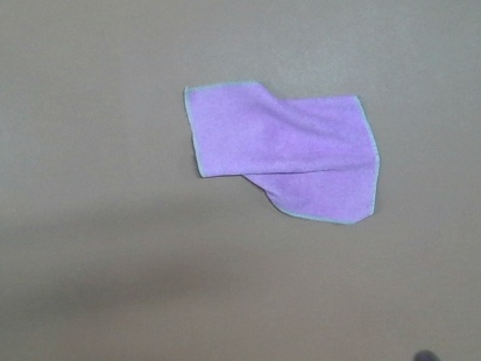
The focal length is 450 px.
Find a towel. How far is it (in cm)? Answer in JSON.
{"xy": [288, 148], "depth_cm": 59.5}
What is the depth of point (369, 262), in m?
0.623
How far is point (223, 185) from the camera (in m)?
0.608
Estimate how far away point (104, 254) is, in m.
0.624
